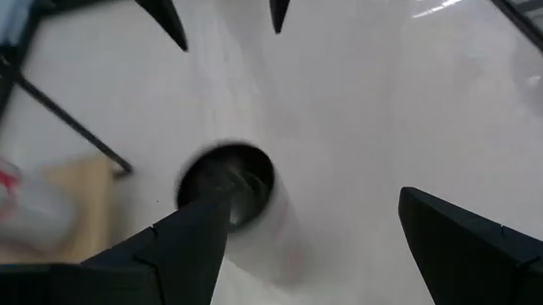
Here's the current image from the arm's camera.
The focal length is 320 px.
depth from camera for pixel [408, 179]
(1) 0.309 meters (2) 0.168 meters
1
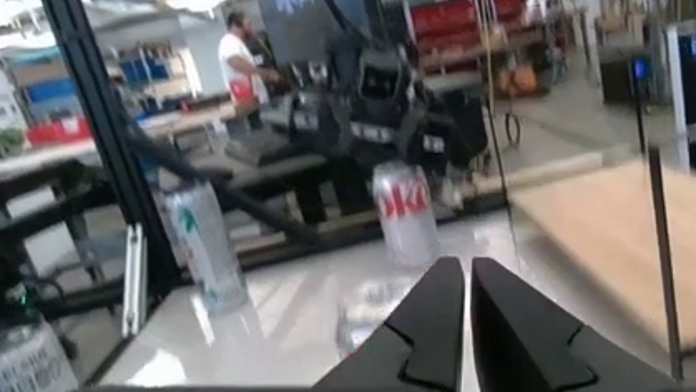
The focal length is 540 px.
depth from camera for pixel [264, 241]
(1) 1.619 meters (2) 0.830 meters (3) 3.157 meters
2
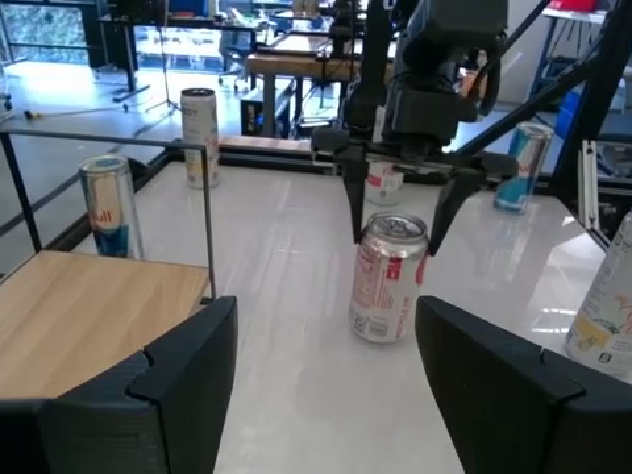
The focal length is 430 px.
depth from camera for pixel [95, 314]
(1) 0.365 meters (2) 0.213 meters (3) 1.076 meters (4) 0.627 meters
1
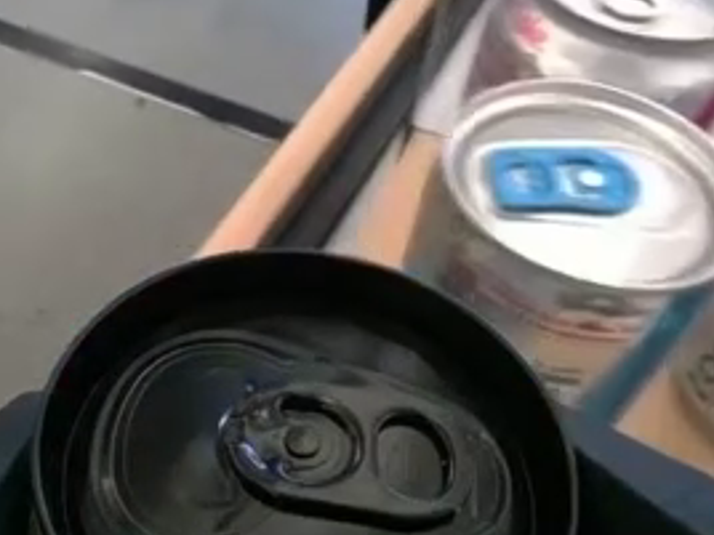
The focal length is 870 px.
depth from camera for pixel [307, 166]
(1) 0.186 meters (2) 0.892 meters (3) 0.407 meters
3
